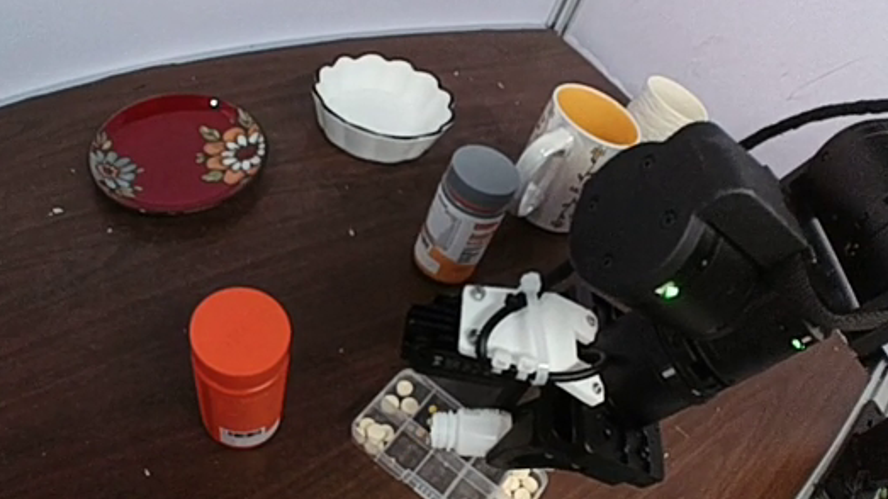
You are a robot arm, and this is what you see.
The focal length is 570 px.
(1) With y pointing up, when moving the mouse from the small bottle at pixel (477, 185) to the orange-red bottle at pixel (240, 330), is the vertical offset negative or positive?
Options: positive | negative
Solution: negative
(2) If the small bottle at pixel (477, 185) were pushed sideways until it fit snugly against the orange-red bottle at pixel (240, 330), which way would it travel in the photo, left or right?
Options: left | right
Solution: left
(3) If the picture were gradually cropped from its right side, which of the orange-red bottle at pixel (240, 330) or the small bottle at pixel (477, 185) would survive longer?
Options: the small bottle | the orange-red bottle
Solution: the orange-red bottle
